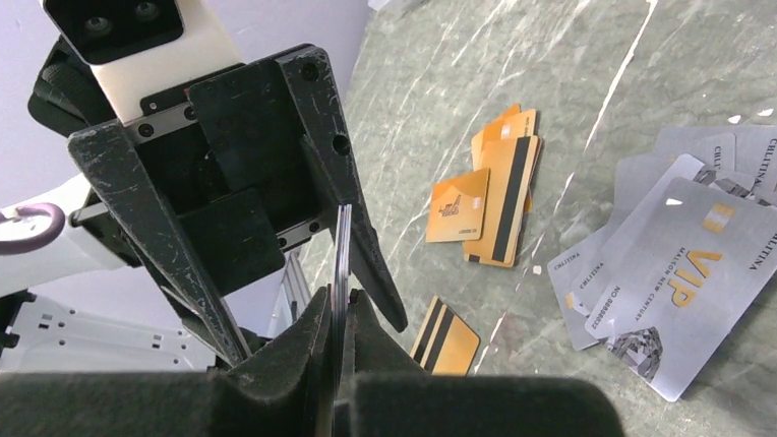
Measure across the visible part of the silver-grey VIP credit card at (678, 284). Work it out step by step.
Physical size ≈ 8.5 cm
Edge pixels: (622, 359), (743, 199)
Size in the image = √((743 - 622)² + (359 - 199)²) = 201 px
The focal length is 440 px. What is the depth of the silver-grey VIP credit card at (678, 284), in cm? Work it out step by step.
Distance = focal length · physical size / size in the image = 440 · 8.5 / 201 = 18.6 cm
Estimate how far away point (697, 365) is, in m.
0.178
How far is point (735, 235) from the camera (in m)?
0.173
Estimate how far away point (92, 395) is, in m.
0.032
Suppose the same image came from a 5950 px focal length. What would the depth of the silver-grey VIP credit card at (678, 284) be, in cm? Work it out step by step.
Distance = focal length · physical size / size in the image = 5950 · 8.5 / 201 = 251.6 cm
